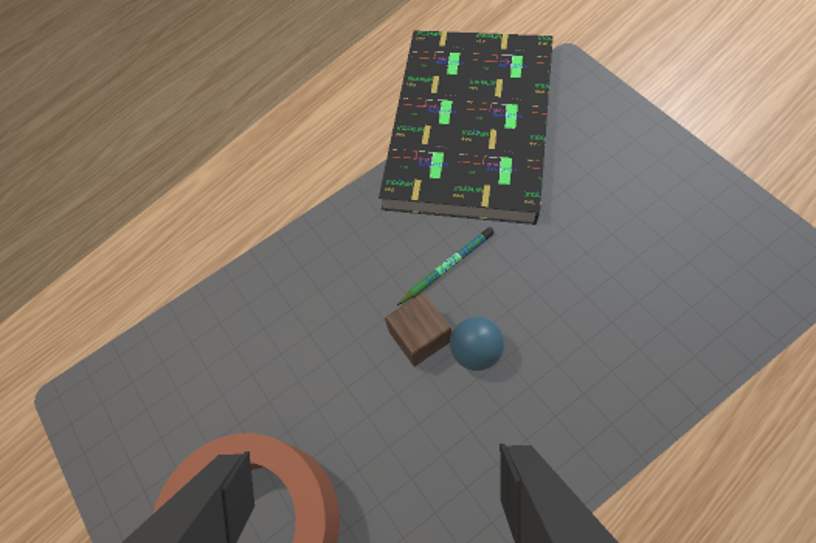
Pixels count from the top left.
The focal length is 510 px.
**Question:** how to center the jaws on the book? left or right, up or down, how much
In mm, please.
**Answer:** right: 67; up: 139

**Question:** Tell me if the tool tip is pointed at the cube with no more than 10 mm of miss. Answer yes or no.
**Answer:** no

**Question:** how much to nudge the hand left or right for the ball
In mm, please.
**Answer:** right: 59

